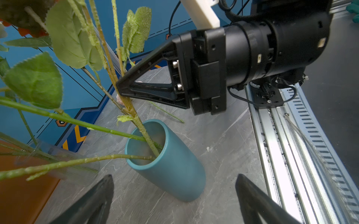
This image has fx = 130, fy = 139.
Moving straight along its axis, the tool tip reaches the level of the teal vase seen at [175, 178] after 6.9 centimetres.
